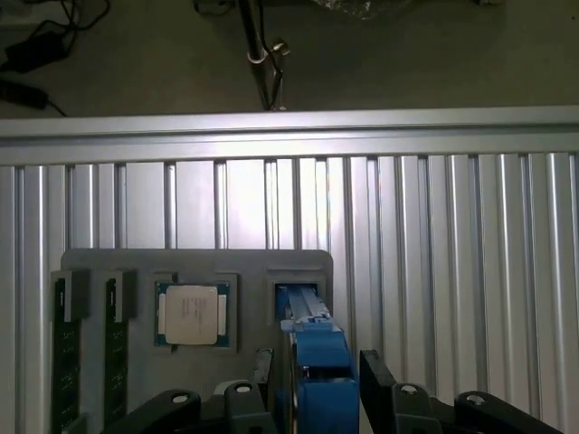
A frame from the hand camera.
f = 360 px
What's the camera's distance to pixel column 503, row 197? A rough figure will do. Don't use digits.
Twenty-eight centimetres

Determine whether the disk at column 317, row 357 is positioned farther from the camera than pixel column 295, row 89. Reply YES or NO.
NO

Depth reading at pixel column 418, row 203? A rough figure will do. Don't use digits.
Twenty-eight centimetres

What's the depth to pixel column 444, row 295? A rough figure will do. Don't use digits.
Twenty-seven centimetres

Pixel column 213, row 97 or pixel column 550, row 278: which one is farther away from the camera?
Pixel column 213, row 97

